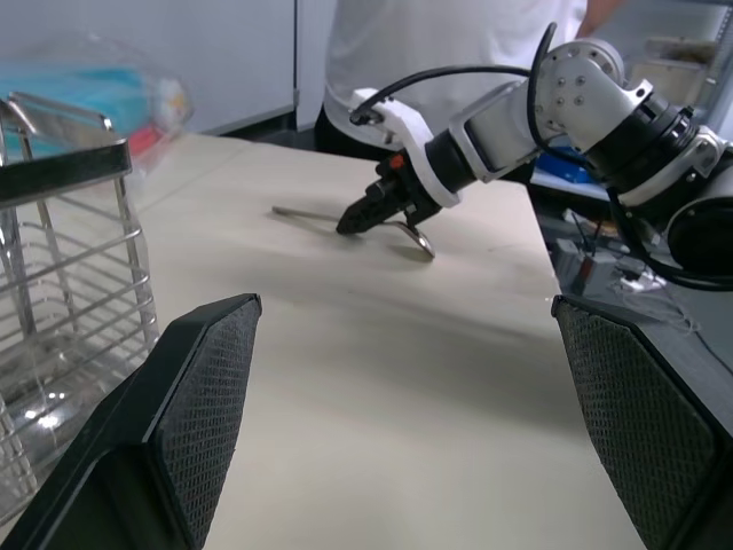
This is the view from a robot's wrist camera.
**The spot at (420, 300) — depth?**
34.0 cm

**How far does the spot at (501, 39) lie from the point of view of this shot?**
65.3 cm

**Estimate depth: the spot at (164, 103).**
58.7 cm

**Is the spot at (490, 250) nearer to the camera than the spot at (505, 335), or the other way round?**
The spot at (505, 335)

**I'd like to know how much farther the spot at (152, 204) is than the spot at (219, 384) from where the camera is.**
37.2 cm

